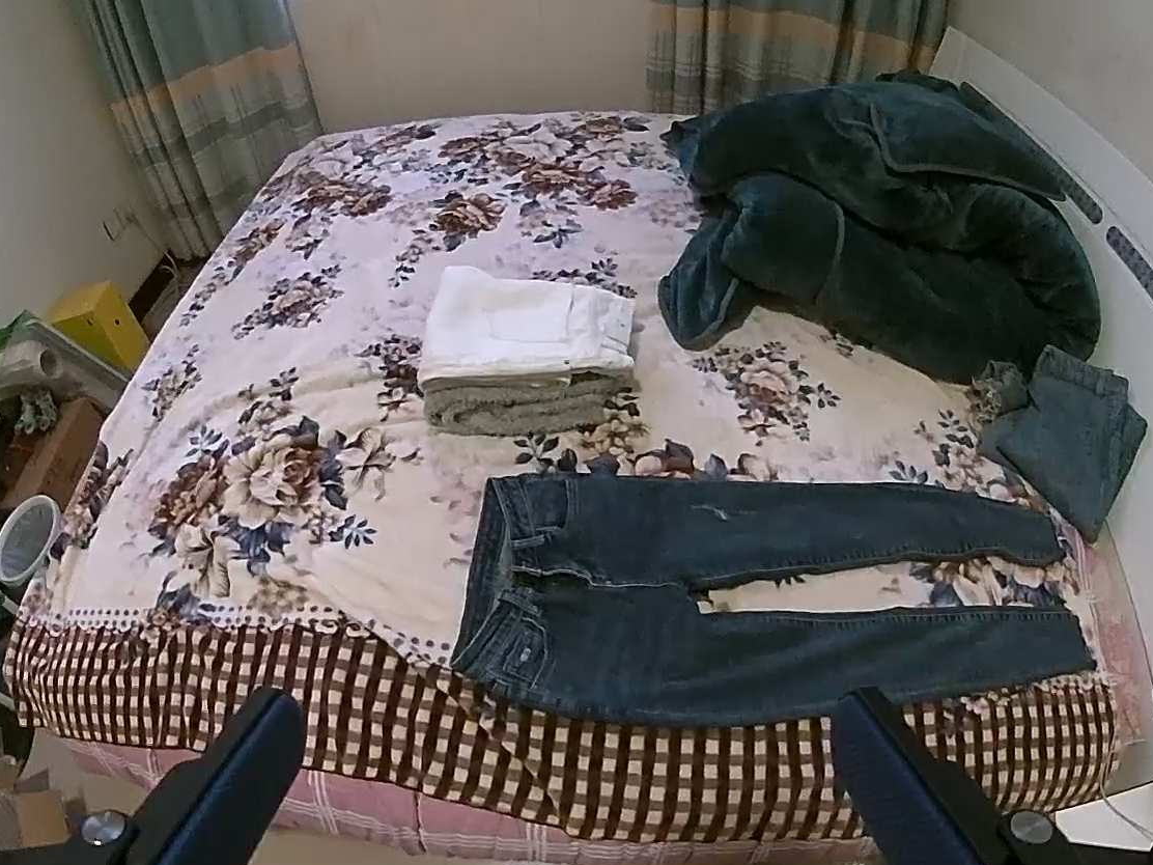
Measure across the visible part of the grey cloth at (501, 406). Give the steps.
Physical size ≈ 27.3 cm
Edges: (425, 410), (605, 401)
Size in the image = √((605 − 425)² + (410 − 401)²) = 180 px
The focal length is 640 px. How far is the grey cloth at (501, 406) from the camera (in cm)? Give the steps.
Distance = focal length × physical size ÷ size in the image = 640 × 27.3 ÷ 180 = 97.1 cm
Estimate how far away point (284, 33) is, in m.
1.53
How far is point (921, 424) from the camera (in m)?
0.95
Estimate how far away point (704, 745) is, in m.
0.68
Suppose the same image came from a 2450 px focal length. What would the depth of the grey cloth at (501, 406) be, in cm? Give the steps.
Distance = focal length × physical size ÷ size in the image = 2450 × 27.3 ÷ 180 = 371.6 cm
